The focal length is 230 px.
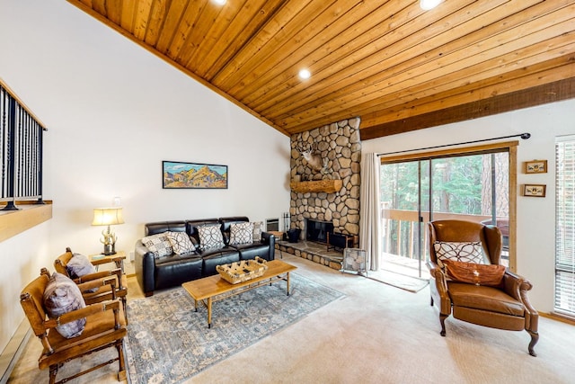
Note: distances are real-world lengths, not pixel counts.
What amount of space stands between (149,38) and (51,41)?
131 cm

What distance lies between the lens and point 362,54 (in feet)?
10.1

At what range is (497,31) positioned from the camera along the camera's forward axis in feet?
7.75

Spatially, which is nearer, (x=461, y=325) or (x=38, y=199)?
(x=461, y=325)

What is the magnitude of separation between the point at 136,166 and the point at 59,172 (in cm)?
97

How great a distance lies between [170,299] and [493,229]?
430cm

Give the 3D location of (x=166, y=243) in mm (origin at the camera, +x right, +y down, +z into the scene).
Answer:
(-1944, 824, 3674)

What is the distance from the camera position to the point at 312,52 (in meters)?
3.28

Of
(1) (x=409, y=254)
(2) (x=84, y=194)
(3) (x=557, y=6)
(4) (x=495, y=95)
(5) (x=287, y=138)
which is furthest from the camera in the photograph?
(5) (x=287, y=138)

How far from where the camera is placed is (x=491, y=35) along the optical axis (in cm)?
241

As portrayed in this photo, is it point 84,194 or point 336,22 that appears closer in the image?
point 336,22

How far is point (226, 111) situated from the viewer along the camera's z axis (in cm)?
508

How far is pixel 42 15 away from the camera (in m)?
3.32

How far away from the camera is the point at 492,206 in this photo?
10.7 feet

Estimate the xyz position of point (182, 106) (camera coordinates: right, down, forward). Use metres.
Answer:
(-2.06, -1.68, 4.50)

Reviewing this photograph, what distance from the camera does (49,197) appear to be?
3377 millimetres

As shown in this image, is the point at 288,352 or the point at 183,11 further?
the point at 183,11

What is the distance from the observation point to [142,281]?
3.23 meters

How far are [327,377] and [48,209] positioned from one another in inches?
155

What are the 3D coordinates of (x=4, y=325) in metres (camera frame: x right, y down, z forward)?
(-2.50, 1.18, 2.02)

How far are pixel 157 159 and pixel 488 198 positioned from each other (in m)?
5.46

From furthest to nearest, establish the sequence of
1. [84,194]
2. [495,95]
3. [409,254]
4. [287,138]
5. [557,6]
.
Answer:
1. [287,138]
2. [409,254]
3. [84,194]
4. [495,95]
5. [557,6]

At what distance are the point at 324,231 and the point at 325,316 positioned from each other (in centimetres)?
275
